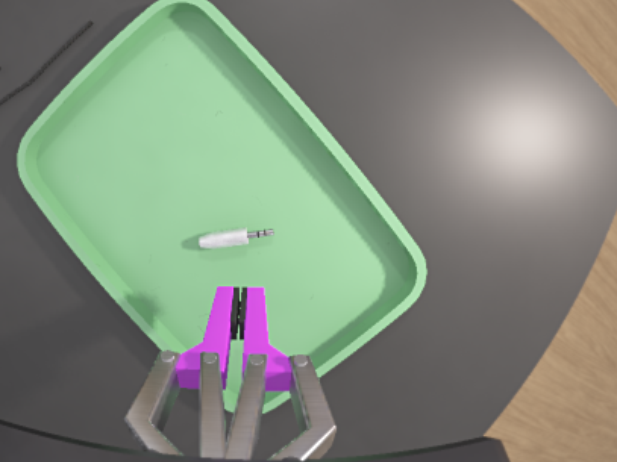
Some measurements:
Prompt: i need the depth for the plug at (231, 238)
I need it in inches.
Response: 7.4

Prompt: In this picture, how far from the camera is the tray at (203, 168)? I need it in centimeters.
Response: 18.9

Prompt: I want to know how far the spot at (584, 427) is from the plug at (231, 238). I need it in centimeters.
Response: 184.2

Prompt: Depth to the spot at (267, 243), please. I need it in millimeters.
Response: 200

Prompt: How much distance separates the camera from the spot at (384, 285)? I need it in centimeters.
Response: 21.1

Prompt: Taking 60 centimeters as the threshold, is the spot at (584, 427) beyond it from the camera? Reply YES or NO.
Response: YES.

